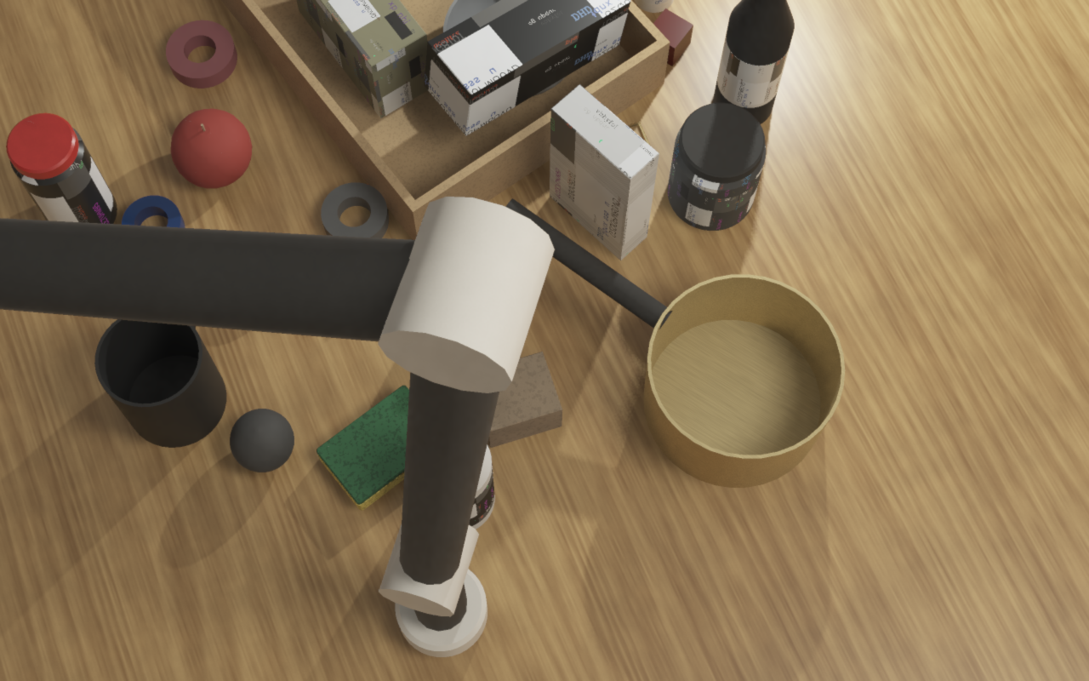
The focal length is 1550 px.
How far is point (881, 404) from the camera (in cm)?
141.8
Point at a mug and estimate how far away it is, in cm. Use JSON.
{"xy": [157, 375], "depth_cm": 142.2}
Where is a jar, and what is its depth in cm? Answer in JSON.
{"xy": [59, 171], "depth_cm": 135.3}
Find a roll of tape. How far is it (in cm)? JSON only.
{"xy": [351, 198], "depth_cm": 147.7}
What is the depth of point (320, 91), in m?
1.453
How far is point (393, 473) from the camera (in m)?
1.365
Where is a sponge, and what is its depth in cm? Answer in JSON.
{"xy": [370, 450], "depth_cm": 137.3}
